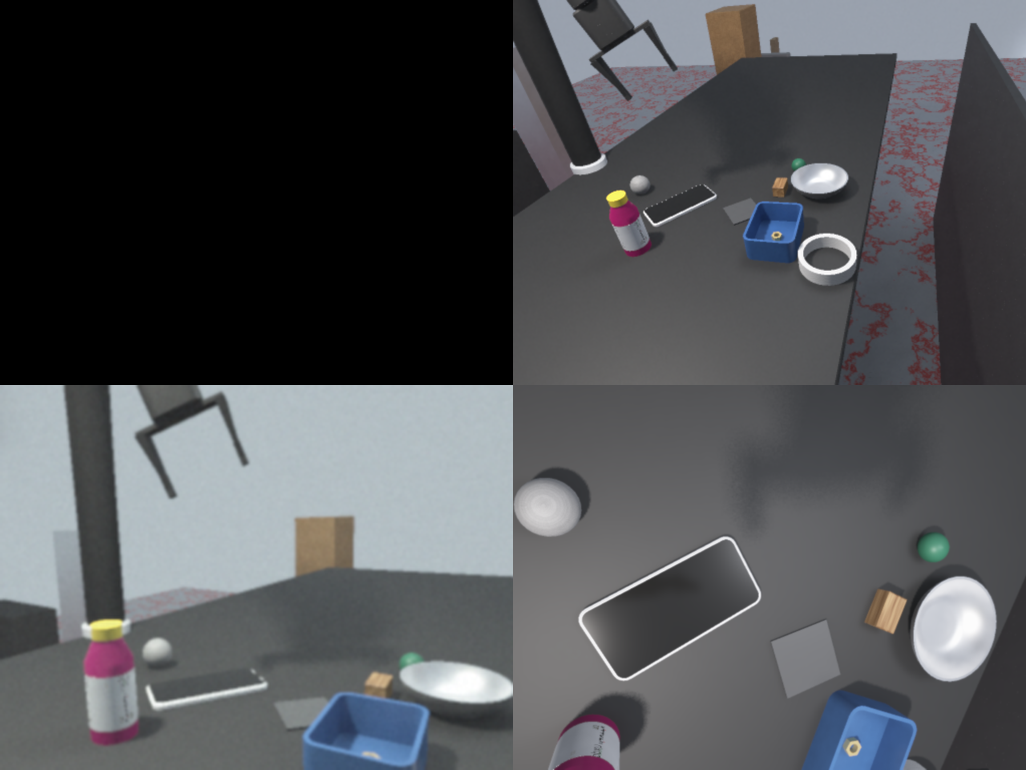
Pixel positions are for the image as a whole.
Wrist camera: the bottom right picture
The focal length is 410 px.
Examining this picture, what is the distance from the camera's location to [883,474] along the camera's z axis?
0.43 meters

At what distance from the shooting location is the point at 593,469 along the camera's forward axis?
0.34 metres

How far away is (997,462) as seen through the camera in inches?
18.74

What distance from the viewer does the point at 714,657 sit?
0.39 m

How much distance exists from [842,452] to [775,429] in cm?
7.3

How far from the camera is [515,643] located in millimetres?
332

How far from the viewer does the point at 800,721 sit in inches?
16.60

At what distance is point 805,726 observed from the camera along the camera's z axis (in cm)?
42.4

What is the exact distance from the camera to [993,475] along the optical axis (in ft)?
1.56

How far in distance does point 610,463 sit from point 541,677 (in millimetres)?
183

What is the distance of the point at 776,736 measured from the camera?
0.41m

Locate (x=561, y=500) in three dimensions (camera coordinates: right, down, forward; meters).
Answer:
(-0.147, -0.054, 0.298)

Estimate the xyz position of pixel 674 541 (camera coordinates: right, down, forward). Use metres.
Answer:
(-0.083, -0.032, 0.364)

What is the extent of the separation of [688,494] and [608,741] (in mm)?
211

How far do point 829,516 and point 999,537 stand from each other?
0.24m

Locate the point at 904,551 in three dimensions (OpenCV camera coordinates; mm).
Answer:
(150, -28, 444)

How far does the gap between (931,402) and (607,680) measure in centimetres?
42.9
